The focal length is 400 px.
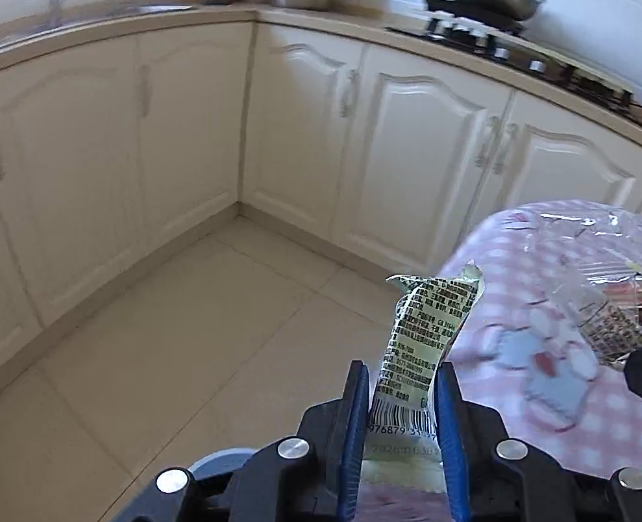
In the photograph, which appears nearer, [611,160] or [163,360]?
[611,160]

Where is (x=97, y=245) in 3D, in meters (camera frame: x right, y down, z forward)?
(-0.636, -0.048, 1.007)

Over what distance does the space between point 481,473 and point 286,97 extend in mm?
1254

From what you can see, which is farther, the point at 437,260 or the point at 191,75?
the point at 437,260

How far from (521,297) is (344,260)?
1.117m

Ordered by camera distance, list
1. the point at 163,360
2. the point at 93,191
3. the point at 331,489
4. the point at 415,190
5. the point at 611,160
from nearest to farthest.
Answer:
the point at 331,489 < the point at 611,160 < the point at 93,191 < the point at 163,360 < the point at 415,190

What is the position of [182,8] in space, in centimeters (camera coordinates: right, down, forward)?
(-44.3, -72.5, 95.9)

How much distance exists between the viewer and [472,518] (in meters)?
0.058

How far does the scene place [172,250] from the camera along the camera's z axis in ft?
4.291

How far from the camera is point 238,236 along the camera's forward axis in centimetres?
146.4

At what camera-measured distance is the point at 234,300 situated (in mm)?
1216

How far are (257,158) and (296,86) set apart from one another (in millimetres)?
317

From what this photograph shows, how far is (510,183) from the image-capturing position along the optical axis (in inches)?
36.39

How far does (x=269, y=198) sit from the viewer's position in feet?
4.702

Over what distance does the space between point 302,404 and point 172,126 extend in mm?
838

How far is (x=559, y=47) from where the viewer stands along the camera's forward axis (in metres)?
1.094

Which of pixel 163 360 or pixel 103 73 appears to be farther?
pixel 163 360

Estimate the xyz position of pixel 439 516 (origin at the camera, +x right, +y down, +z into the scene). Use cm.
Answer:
(9.3, 22.3, 28.8)

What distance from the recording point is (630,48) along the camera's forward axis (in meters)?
0.934

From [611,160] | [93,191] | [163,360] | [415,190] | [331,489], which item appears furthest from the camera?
[415,190]

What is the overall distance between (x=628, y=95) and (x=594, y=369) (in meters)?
1.108

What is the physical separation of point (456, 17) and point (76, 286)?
4.259 feet

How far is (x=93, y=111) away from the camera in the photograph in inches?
31.81
